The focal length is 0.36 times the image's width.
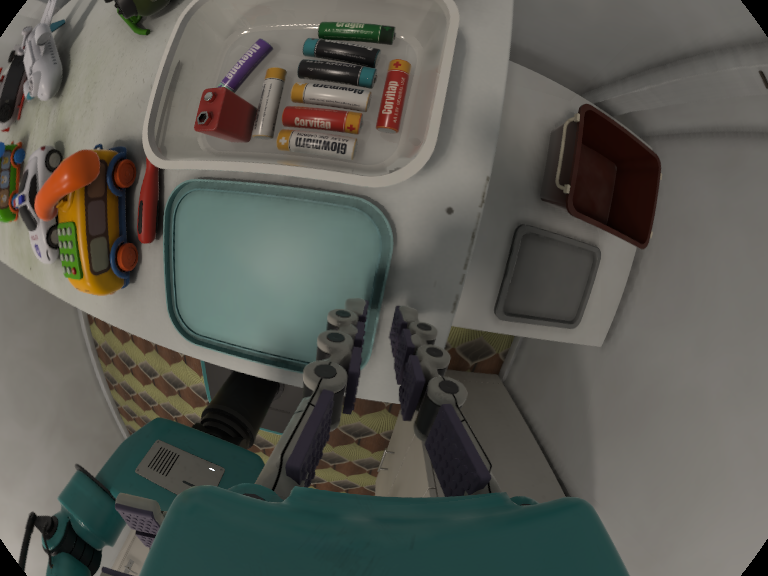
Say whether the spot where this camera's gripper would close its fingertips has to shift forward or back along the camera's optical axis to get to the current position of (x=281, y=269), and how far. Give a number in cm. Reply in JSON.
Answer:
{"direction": "forward", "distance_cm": 3.6}

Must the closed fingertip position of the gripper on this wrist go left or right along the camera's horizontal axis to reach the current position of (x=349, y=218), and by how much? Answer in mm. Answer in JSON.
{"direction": "left", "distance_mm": 20}

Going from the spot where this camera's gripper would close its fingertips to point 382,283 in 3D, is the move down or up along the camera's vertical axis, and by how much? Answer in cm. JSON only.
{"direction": "up", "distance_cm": 2.8}

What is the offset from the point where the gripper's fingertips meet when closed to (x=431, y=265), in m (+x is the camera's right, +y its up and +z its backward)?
(0.035, 0.040, -0.038)

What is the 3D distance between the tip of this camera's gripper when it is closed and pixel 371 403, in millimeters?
1112

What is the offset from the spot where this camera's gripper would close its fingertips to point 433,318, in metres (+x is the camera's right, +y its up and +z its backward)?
(0.038, 0.003, -0.050)

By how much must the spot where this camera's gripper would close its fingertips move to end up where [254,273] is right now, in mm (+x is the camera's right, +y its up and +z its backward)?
(-91, 35, -36)

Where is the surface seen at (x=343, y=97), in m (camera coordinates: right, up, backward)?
(-0.024, 0.113, -0.136)

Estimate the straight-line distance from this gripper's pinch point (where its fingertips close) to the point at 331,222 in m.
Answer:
0.079

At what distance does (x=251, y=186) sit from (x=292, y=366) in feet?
0.457

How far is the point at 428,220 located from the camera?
176 millimetres

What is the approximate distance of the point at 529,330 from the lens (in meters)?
0.541

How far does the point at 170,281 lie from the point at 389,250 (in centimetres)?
18.4

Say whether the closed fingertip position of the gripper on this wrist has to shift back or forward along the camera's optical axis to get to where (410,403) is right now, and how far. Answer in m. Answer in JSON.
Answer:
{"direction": "back", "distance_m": 0.049}

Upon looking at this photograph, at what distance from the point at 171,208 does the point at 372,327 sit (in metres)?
0.185

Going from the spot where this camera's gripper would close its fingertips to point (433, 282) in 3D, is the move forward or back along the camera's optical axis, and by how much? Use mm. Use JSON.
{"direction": "forward", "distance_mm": 42}

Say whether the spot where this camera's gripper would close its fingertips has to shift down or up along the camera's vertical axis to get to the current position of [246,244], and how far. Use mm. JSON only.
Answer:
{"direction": "up", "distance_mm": 55}

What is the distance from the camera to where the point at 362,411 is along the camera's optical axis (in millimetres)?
1163

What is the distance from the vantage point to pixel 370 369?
0.693 feet

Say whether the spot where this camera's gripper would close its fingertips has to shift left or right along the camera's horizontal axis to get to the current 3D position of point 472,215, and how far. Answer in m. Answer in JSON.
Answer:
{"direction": "right", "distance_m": 0.062}
